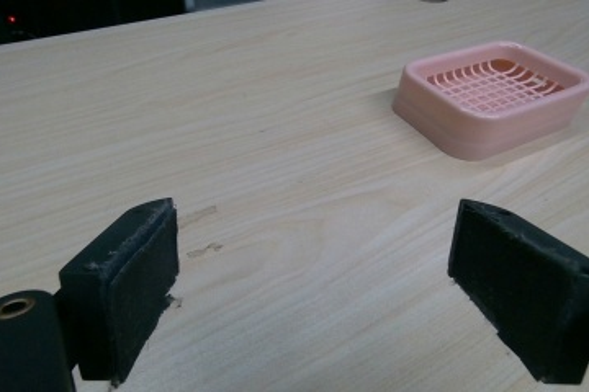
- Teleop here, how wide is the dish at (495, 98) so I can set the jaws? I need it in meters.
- 0.132 m
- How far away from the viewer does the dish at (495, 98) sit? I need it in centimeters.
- 26.9 cm
